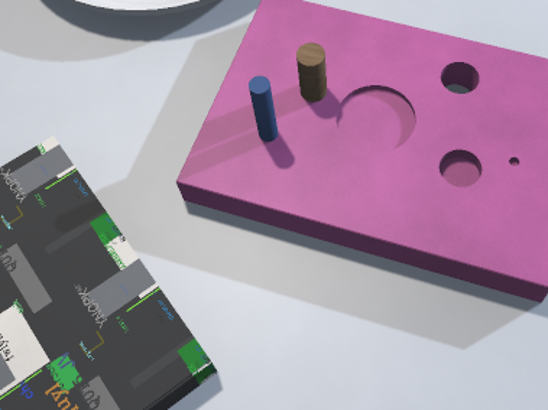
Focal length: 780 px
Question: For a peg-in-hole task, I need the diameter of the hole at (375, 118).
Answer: 40 mm

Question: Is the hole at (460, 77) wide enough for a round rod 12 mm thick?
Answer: Yes

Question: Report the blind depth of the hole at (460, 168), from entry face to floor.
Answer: 8 mm

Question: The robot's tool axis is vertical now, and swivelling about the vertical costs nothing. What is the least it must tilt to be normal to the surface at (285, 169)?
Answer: 0 deg

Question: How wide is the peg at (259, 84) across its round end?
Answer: 10 mm

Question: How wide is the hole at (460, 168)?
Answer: 21 mm

